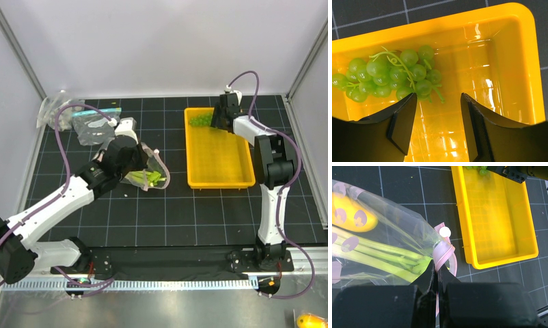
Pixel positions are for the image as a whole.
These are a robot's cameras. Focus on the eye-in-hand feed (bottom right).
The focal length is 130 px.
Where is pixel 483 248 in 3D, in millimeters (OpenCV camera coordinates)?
(134, 2, 412)

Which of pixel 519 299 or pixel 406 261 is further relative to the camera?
pixel 406 261

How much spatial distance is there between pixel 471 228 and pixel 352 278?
0.970ft

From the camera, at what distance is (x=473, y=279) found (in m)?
0.39

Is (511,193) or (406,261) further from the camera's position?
(511,193)

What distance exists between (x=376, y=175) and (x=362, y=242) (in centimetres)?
17.0

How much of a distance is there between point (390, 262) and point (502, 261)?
28.7cm

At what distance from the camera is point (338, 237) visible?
27.1 cm

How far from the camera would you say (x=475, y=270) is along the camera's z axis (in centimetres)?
39.4

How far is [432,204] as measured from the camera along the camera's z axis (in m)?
0.37

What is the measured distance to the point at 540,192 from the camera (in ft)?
1.80

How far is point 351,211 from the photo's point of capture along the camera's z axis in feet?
0.94

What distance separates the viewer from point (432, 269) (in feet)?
0.39

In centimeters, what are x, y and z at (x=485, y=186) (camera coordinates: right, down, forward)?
(15.1, -20.4, 44.0)

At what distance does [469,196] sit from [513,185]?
170mm

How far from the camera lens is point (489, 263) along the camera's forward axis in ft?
1.12

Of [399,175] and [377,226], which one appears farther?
[399,175]

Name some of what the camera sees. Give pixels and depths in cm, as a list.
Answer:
- pink-red zipper strip (444,254): 12.7 cm
